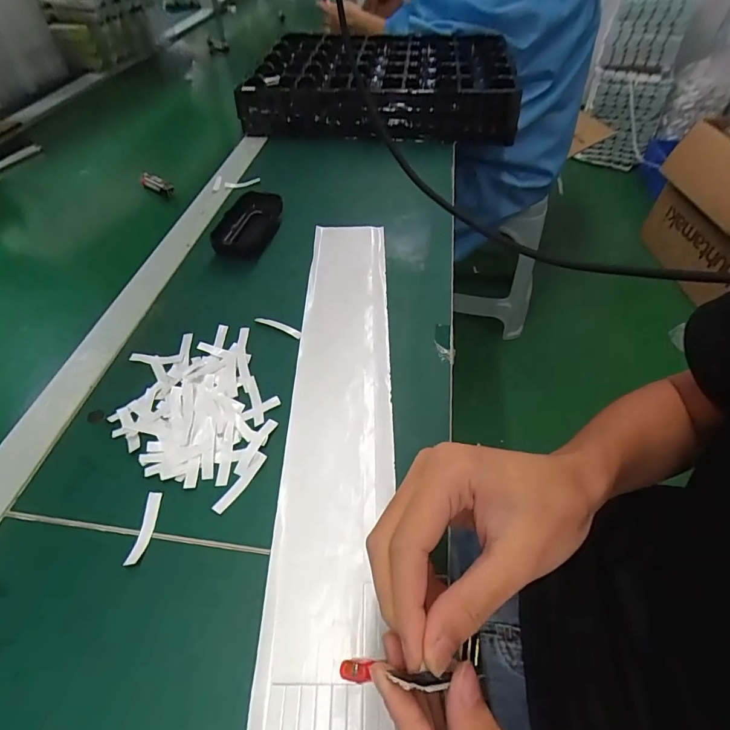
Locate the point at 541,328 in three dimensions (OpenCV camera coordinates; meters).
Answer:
(0.581, -0.121, 1.414)

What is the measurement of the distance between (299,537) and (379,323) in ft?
0.68

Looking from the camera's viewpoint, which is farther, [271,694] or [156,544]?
[156,544]

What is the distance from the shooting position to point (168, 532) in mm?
278

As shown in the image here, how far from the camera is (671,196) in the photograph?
5.568ft

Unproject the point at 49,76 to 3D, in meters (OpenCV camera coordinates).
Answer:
(-0.677, -0.619, 0.919)

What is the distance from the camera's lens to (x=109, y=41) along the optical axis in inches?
38.18

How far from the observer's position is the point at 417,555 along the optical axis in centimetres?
18.5

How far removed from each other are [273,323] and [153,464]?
157 millimetres

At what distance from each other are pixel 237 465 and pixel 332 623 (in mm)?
124

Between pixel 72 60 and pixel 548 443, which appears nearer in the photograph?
pixel 72 60

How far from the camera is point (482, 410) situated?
60.46 inches

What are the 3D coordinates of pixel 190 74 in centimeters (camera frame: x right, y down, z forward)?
(-55.0, -91.3, 134.7)

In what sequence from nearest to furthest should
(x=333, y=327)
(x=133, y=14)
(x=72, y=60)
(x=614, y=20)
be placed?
(x=333, y=327) → (x=72, y=60) → (x=133, y=14) → (x=614, y=20)

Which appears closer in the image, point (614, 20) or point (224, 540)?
point (224, 540)

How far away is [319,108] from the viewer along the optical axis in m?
0.64

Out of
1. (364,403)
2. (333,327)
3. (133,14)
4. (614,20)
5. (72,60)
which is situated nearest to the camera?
(364,403)

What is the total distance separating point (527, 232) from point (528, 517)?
122.7 centimetres

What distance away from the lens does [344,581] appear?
0.26m

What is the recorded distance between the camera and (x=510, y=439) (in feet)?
5.06

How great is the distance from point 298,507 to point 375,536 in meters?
0.09

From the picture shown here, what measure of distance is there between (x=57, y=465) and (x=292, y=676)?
0.22 meters

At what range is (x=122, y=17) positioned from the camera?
1.01 meters
